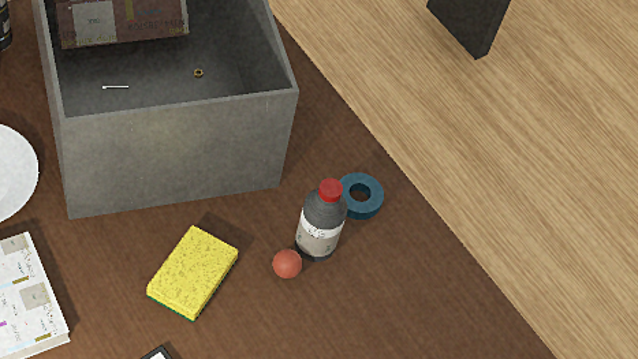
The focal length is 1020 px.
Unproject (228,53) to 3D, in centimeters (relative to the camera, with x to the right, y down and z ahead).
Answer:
(-14.2, -19.8, 159.1)

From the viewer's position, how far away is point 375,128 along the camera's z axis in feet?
8.340

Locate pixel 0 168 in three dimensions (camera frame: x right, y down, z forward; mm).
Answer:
(-446, -15, 1409)

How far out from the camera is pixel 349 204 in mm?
1447

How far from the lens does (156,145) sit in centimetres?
129.8

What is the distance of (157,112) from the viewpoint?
48.89 inches

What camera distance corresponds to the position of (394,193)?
4.899 ft

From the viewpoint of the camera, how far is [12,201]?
1372 millimetres

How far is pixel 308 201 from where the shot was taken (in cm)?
133.4

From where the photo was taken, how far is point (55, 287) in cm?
132.5
